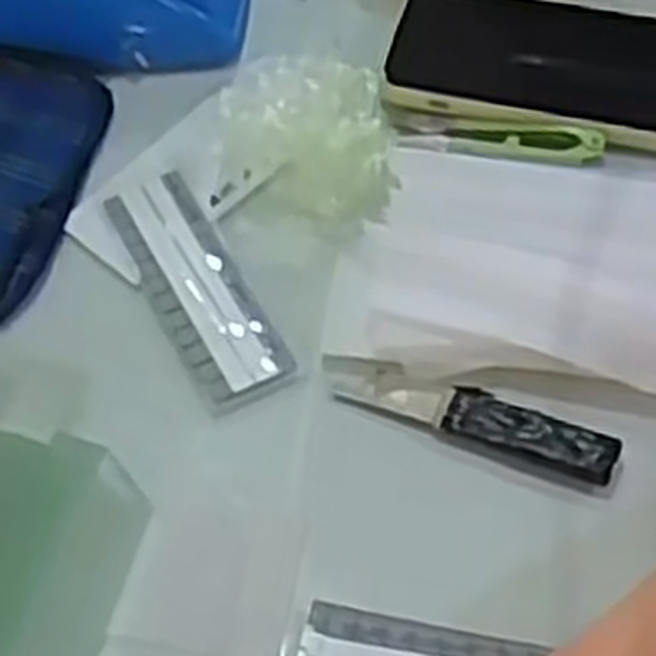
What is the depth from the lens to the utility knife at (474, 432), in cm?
52.8
